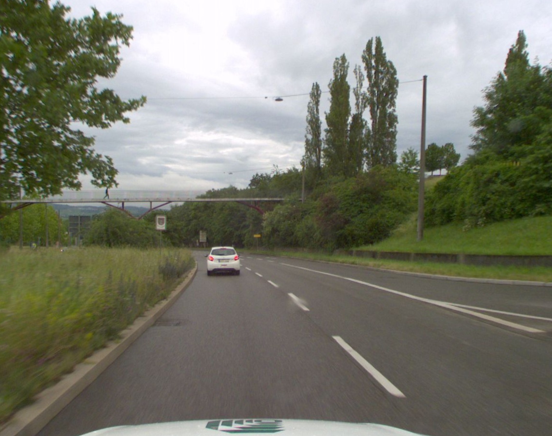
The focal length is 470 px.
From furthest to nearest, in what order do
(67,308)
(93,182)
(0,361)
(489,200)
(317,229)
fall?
(317,229)
(489,200)
(93,182)
(67,308)
(0,361)

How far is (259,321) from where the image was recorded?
30.0ft

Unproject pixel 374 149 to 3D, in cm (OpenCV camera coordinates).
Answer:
(1361, -960, 6908)

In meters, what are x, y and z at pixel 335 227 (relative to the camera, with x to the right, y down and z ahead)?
(4.94, 0.88, 41.47)

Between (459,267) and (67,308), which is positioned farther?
(459,267)

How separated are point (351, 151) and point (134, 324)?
7314 centimetres

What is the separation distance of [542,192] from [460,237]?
4.38m

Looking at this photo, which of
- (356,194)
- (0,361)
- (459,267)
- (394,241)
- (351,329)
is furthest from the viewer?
(356,194)

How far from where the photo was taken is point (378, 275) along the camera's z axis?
22.3m

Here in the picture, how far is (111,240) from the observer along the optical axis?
3540 cm

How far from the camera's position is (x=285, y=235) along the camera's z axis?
55.1 meters

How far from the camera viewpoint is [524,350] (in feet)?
22.3

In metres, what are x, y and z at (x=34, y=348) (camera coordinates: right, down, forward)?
(-2.69, 1.42, 4.88)

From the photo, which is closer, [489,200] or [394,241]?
[489,200]

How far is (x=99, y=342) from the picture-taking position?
6.09 metres

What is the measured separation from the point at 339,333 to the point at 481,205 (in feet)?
70.9

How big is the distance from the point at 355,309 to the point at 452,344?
13.1ft

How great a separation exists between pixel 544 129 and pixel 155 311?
75.4ft

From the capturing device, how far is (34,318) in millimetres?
5166

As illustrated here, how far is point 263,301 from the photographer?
1255 cm

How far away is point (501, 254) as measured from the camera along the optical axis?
19.9 metres

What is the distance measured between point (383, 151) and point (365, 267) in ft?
152

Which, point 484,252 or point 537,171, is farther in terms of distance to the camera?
point 537,171
